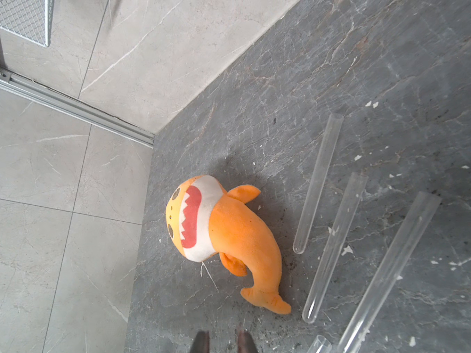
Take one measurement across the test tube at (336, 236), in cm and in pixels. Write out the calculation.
Actual size ≈ 15.3 cm
Edge pixels: (306, 322), (359, 174)
Size in pixels = √((359 - 306)² + (322 - 174)²) = 157 px
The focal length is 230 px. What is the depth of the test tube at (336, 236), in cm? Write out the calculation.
Distance from the camera = focal length · actual size / size in pixels = 230 · 15.3 / 157 = 22.4 cm
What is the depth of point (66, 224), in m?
0.640
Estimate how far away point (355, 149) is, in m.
0.242
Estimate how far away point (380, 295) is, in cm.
20.3
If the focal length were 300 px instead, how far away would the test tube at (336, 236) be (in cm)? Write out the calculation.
Distance from the camera = focal length · actual size / size in pixels = 300 · 15.3 / 157 = 29.2 cm
